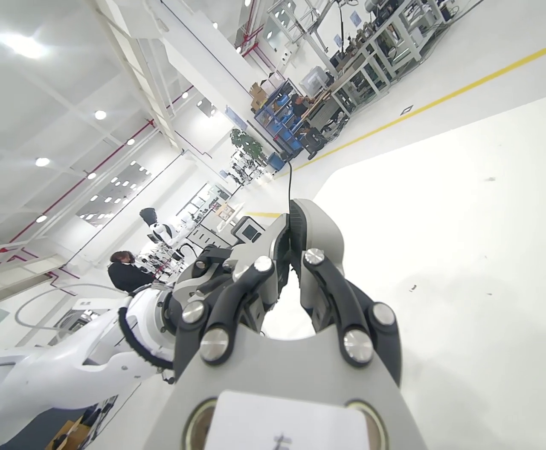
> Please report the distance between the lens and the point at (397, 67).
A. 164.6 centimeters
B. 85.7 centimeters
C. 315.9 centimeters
C. 315.9 centimeters
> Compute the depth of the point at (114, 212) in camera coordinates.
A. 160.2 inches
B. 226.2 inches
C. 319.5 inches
B. 226.2 inches
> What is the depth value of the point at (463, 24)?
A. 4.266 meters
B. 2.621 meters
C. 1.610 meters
B. 2.621 meters
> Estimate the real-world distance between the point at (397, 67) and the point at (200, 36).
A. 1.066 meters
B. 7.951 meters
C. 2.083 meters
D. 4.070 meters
D. 4.070 meters
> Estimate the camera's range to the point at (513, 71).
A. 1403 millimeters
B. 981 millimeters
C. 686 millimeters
A. 1403 millimeters
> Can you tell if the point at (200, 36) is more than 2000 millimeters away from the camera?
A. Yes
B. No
A. Yes
